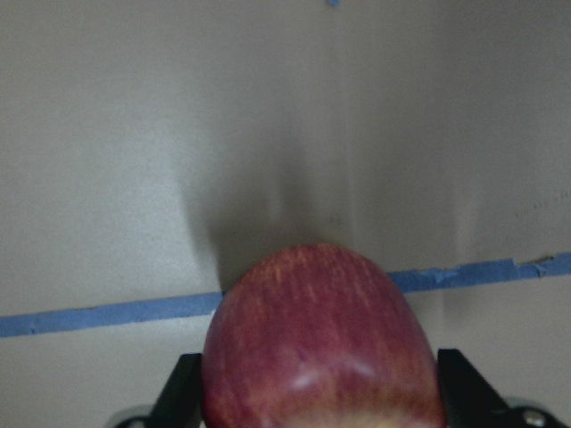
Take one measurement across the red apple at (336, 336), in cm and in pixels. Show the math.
Real span ≈ 7.7 cm
Endpoints: (207, 336), (424, 336)
Span in pixels = 424 - 207 = 217 px
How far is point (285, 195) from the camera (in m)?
0.147
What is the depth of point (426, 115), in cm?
13.7
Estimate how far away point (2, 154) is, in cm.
14.2
